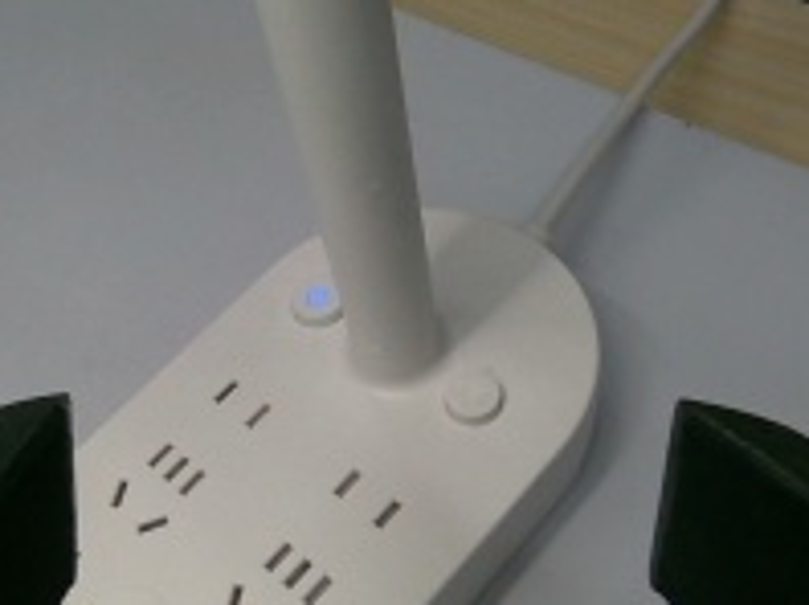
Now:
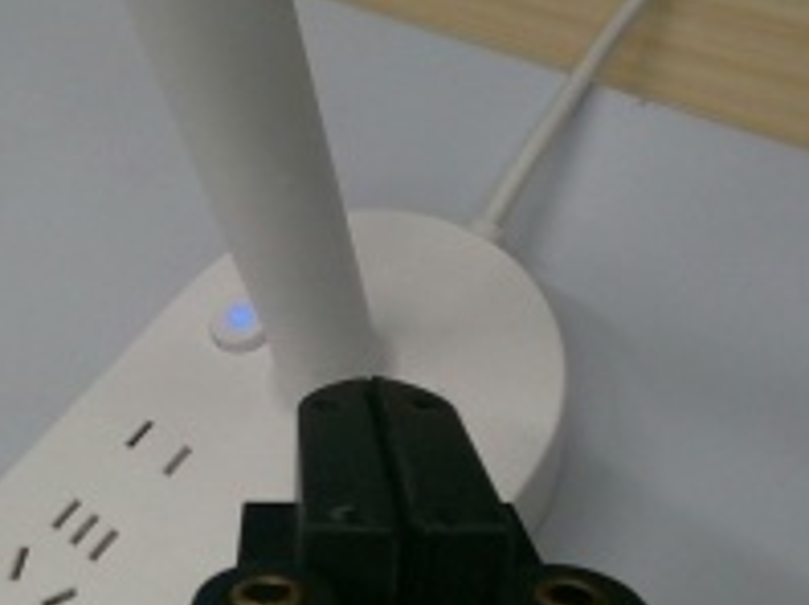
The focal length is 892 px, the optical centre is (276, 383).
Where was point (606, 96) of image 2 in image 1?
[655, 118]
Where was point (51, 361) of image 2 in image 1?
[141, 326]
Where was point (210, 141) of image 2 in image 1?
[321, 150]
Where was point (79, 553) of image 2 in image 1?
[171, 488]
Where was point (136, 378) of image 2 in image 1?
[225, 343]
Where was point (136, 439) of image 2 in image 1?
[223, 396]
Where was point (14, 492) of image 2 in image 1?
[116, 434]
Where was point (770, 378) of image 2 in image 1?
[780, 379]
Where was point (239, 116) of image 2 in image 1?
[346, 133]
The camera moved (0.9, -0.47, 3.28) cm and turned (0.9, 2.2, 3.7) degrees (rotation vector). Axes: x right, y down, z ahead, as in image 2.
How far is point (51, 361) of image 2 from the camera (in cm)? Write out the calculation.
Same point in image 1: (141, 326)
Lens distortion: small
With the camera's turn undone = (141, 326) rotated by (-0.9, -2.2, -3.7) degrees = (103, 350)
Parallax in x = 103 - 51 = 52 px
Pixels from centre = 103 - 276 = -173 px
Depth = (focal length * move right - pixels from centre * move ahead) / parallax = (892 * 0.9 - (-173) * 3.28) / 52 = (802.8 - (-567.44)) / 52 = 1370.24 / 52 = 26.4 cm
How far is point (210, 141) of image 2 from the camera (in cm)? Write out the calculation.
Same point in image 1: (321, 150)
Lens distortion: small
With the camera's turn undone = (321, 150) rotated by (-0.9, -2.2, -3.7) degrees = (272, 164)
Parallax in x = 272 - 210 = 62 px
Pixels from centre = 272 - 276 = -4 px
Depth = (focal length * move right - pixels from centre * move ahead) / parallax = (892 * 0.9 - (-4) * 3.28) / 62 = (802.8 - (-13.12)) / 62 = 815.92 / 62 = 13.2 cm
